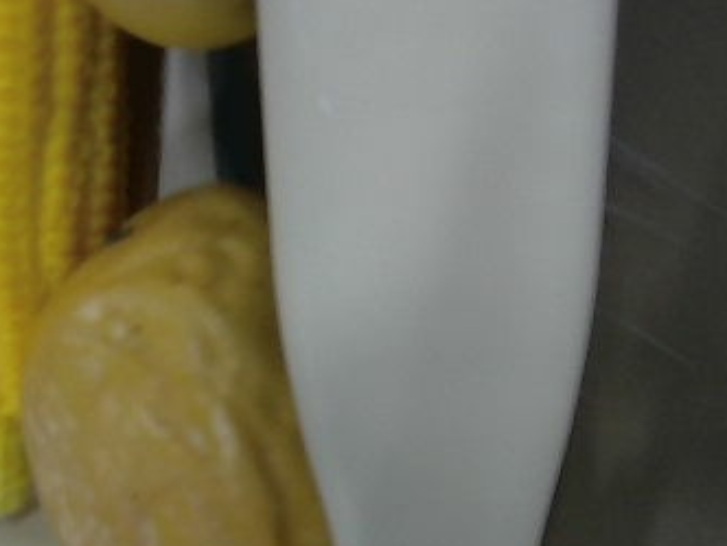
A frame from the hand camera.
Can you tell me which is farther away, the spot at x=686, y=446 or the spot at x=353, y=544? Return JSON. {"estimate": "spot at x=686, y=446"}
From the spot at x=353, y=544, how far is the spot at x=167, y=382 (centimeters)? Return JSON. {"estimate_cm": 3}
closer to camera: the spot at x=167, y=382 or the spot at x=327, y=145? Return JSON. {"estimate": "spot at x=327, y=145"}
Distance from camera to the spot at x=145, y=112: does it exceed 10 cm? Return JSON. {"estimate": true}
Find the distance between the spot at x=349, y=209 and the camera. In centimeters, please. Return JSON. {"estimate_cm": 10}
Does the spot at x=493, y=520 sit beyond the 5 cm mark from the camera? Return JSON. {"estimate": true}
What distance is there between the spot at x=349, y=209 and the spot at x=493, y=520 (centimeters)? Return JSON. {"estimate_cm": 4}
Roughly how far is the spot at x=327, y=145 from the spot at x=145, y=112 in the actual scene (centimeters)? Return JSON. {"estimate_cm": 6}
